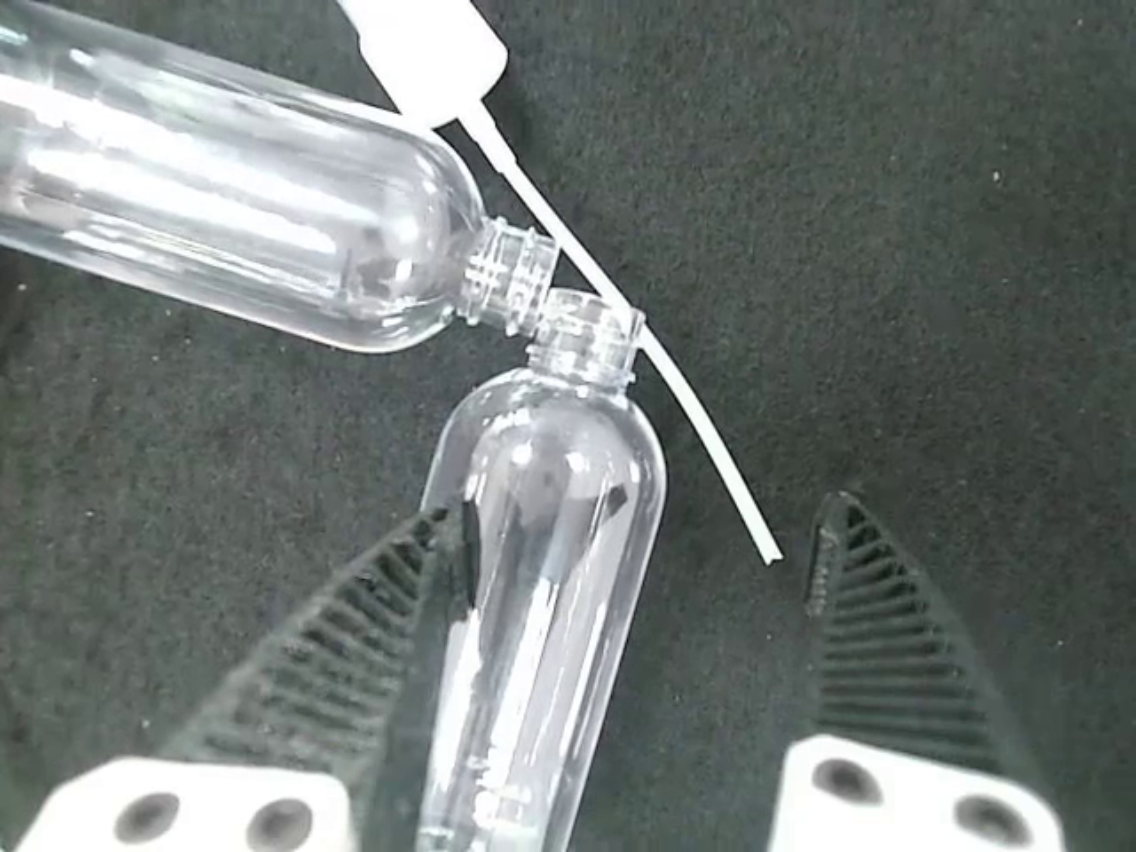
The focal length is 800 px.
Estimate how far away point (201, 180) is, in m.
0.133
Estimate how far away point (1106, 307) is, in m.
0.175
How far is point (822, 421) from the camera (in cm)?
17.4
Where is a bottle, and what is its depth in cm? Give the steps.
Position in the image: (167, 169)
Endpoints: (223, 310), (293, 83)
Span in pixels = √((293 − 223)² + (310 − 83)²) = 238 px
Real span ≈ 4.1 cm
Distance = focal length × real span ÷ span in pixels = 800 × 4.1 ÷ 238 = 13.8 cm
